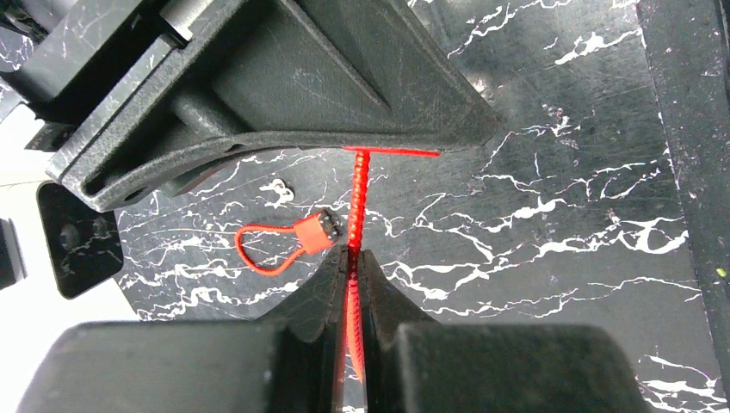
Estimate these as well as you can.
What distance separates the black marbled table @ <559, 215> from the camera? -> 10.5 inches
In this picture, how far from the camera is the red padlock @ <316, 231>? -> 13.6 inches
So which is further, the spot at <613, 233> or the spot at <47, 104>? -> The spot at <613, 233>
